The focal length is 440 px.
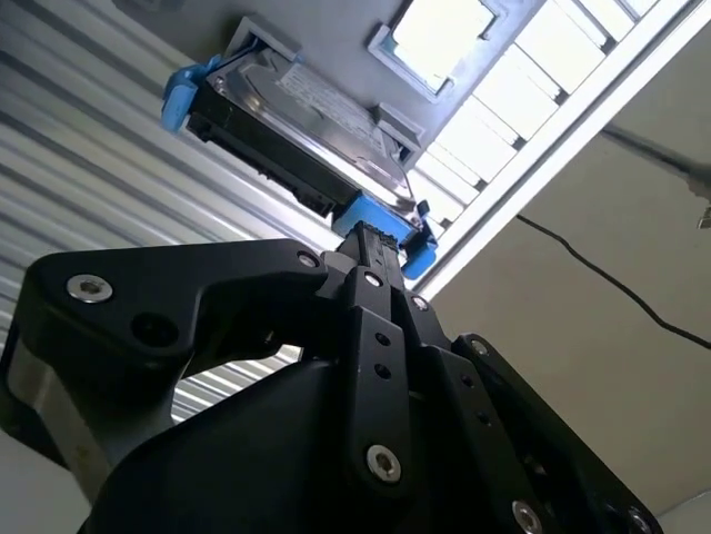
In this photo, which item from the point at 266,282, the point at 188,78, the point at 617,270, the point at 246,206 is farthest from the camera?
the point at 617,270

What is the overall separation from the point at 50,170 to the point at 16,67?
2.93 inches

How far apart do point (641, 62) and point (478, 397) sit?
12.32 inches

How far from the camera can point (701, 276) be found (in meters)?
0.935

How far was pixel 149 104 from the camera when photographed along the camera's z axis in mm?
318

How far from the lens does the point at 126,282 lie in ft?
0.252

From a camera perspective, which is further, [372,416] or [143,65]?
[143,65]

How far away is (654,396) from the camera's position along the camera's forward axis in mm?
1318

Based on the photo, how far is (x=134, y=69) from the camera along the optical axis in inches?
12.09

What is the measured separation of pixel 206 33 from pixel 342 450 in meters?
0.306

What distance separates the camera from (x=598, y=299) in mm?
1074

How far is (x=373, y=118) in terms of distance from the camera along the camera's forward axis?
28.9cm

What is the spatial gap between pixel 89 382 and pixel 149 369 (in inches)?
0.42

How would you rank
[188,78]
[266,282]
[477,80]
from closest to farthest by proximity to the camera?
[266,282]
[188,78]
[477,80]

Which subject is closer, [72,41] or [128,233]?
[72,41]

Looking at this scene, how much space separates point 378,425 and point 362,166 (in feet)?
0.443

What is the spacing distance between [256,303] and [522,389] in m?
0.066

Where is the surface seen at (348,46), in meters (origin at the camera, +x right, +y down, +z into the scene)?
(-0.004, -0.142, 0.285)

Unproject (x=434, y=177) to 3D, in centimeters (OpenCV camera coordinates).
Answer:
(6.3, -6.8, 34.1)

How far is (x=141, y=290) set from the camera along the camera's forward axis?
77 mm

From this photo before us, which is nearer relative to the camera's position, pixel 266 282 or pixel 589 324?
pixel 266 282

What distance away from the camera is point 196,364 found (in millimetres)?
95

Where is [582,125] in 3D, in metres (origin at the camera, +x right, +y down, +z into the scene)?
(0.166, -0.101, 0.317)
